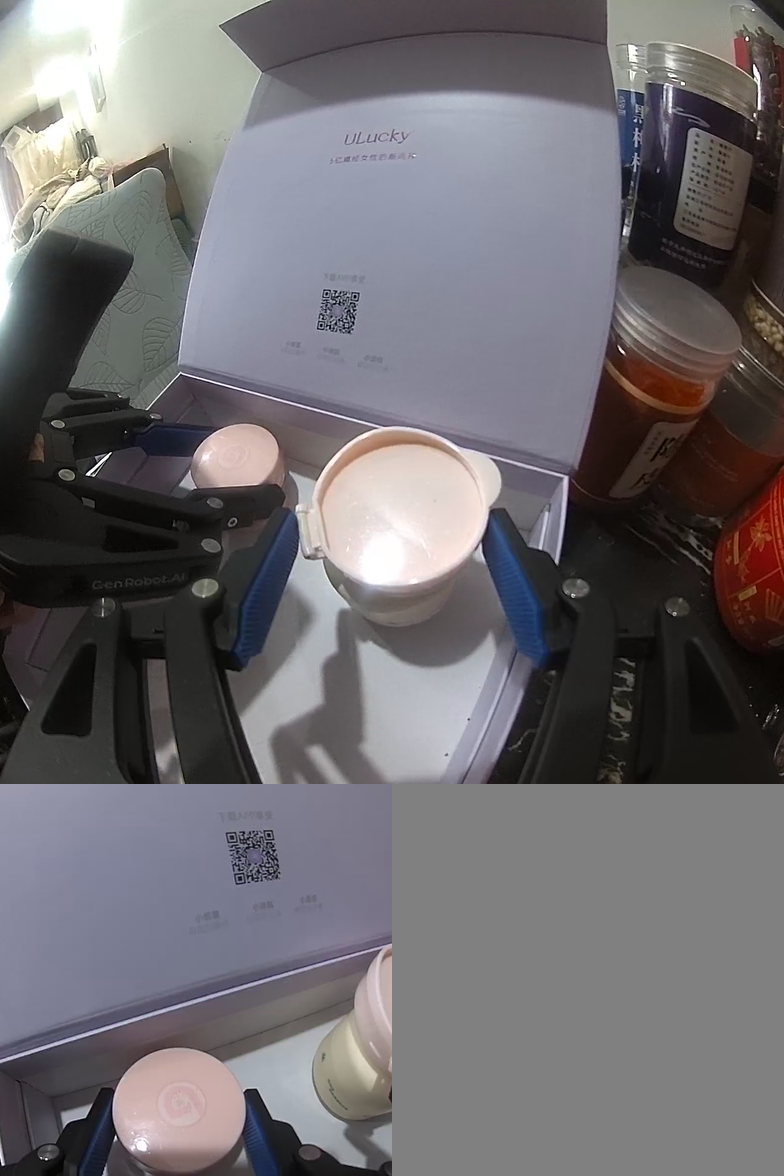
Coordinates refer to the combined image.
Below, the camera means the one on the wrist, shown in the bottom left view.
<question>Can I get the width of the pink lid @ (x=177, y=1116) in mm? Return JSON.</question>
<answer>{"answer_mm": 49}</answer>
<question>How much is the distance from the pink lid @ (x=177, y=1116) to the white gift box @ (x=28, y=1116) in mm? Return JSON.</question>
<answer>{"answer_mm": 62}</answer>
